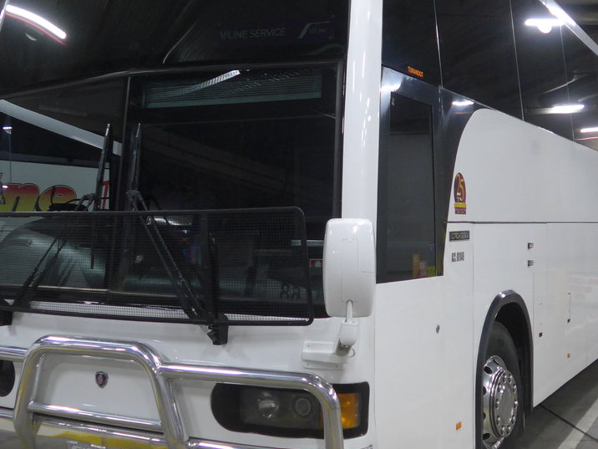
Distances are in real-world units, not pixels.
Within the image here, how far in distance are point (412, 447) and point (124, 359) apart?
1469mm

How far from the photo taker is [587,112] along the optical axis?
7365 mm

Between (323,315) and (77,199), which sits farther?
(77,199)

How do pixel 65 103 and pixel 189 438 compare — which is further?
pixel 65 103

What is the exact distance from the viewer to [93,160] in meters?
3.69

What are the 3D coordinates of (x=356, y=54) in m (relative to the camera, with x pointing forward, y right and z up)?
(3.16, 0.26, 0.76)

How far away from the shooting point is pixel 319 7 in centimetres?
329

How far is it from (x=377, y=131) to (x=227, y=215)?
0.77 m

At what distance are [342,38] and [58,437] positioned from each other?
7.83 ft

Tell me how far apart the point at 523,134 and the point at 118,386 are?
11.6ft

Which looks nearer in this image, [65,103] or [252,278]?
[252,278]

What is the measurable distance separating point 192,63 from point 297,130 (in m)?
0.67

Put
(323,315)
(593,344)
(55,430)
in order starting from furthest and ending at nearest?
1. (593,344)
2. (55,430)
3. (323,315)

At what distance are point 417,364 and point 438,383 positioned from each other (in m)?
0.33

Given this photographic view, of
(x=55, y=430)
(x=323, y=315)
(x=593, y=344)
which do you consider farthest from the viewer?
(x=593, y=344)

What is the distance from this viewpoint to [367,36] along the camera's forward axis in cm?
318

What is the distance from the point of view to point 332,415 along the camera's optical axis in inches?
115

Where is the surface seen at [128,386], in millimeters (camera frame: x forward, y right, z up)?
(3422, -812, -767)

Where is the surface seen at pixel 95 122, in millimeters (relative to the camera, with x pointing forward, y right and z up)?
(3719, -1073, 538)

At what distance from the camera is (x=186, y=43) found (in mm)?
3547

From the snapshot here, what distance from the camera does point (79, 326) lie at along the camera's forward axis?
141 inches

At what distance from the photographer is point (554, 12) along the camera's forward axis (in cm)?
650

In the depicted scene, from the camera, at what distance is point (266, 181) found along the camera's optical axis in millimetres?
3388
